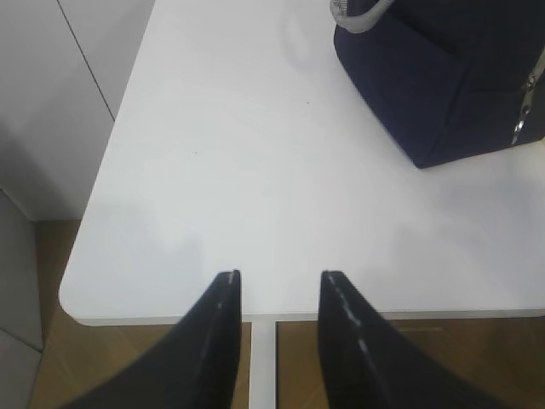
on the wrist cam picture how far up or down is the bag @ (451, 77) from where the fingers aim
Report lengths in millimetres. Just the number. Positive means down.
-40

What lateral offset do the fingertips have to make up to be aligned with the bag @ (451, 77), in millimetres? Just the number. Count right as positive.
138

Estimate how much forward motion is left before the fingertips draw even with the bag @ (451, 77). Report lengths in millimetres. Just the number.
249

